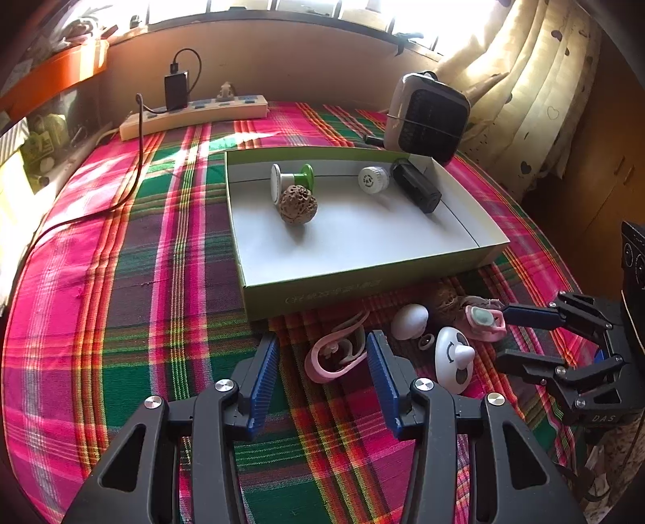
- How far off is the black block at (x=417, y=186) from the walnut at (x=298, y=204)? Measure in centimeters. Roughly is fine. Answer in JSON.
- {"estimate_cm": 14}
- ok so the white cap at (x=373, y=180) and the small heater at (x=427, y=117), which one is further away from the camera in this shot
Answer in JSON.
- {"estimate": "small heater"}
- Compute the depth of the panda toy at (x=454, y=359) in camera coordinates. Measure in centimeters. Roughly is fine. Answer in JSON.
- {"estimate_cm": 12}
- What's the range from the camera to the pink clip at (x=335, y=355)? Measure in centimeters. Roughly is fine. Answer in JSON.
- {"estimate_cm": 13}
